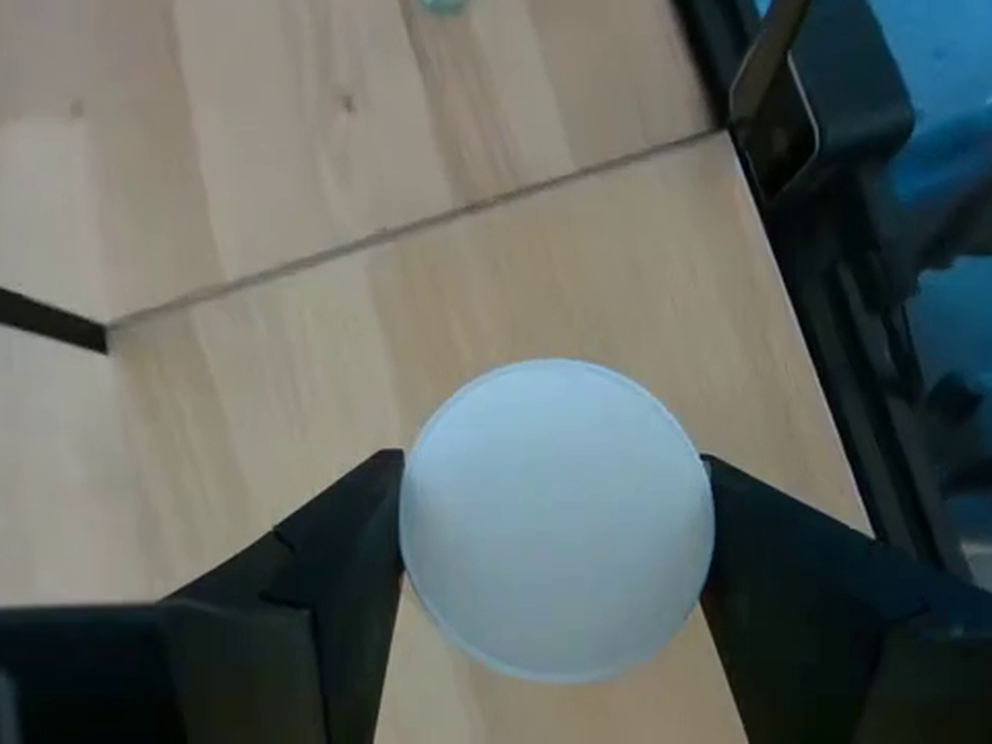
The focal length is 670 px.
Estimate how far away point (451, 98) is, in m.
0.255
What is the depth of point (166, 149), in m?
0.272
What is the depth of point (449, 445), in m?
0.099
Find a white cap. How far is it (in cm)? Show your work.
Pixel: (556, 515)
Edge pixels: (558, 360), (558, 680)
Apparent size = 680 - 360 = 320 px
Actual size ≈ 4.5 cm
Depth = focal length · actual size / apparent size = 670 · 4.5 / 320 = 9.4 cm
